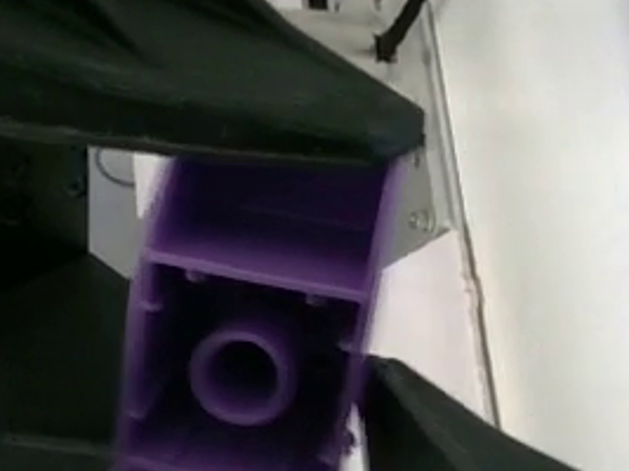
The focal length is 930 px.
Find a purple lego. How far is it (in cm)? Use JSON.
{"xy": [257, 276], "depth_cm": 12.2}
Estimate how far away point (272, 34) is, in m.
0.14
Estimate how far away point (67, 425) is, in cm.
16.7
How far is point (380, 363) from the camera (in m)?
0.14
